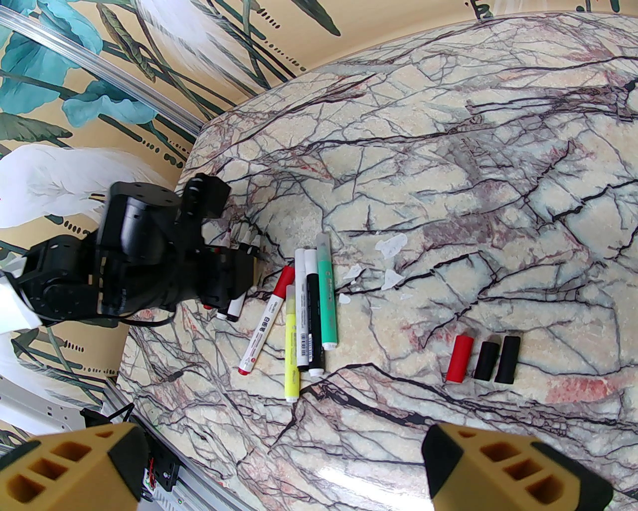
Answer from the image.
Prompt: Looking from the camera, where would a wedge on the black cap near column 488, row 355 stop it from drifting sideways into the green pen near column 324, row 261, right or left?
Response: left

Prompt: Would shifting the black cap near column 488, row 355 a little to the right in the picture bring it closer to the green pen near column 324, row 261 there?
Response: no

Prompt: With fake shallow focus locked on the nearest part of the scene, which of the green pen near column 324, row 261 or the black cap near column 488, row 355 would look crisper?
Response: the black cap

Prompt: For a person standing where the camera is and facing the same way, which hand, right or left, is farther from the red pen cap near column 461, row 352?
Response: left

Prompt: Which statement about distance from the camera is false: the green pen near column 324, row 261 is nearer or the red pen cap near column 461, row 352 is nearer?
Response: the green pen is nearer

